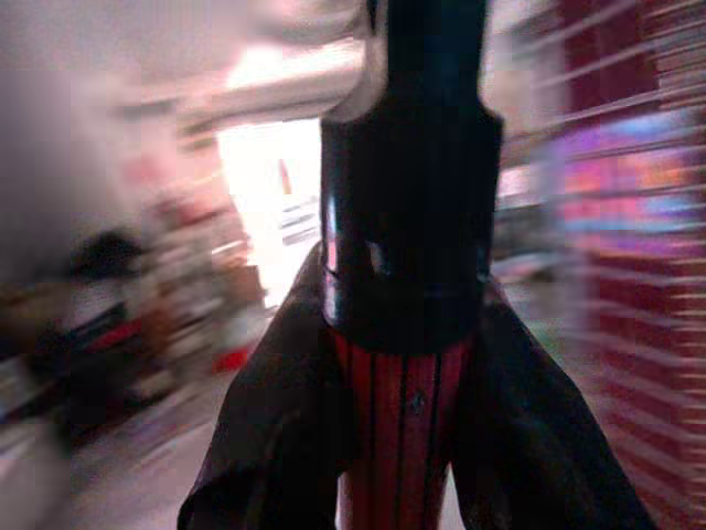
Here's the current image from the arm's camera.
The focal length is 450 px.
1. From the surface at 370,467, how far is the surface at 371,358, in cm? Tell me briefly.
The 3D distance between the surface at 370,467 and the surface at 371,358 comes to 2.1cm.
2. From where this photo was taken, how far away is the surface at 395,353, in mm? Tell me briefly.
Relative to the camera, the surface at 395,353 sits at a depth of 60mm.
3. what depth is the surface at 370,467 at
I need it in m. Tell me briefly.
The surface at 370,467 has a depth from the camera of 0.071m.
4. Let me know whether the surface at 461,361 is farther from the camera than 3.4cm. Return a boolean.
true
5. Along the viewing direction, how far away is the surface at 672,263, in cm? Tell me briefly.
Seen from the camera, the surface at 672,263 lies at a depth of 50.5cm.
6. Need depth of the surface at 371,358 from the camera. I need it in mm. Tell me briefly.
The surface at 371,358 is at a depth of 61mm.
